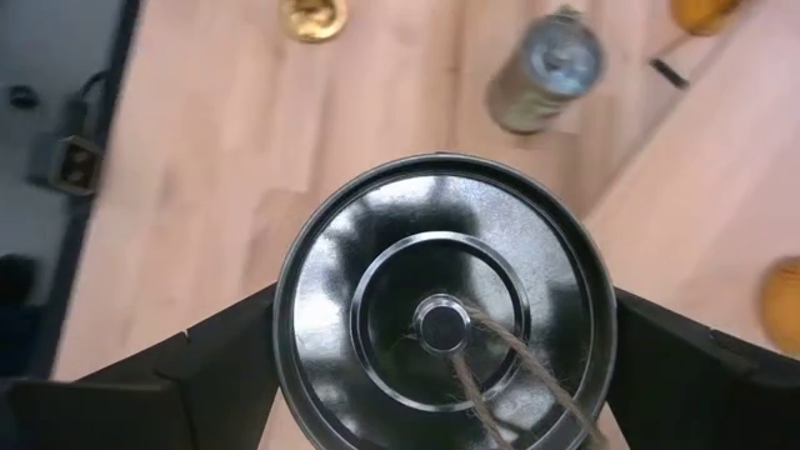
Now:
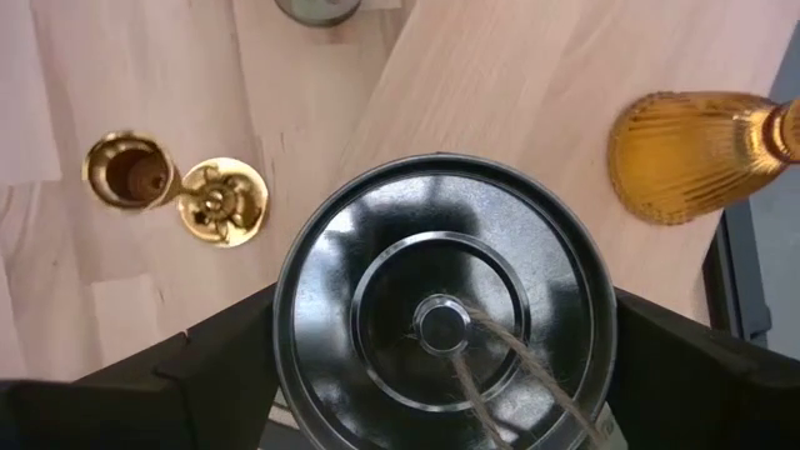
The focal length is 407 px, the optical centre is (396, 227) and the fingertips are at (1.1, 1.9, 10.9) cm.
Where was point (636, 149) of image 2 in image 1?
[783, 295]
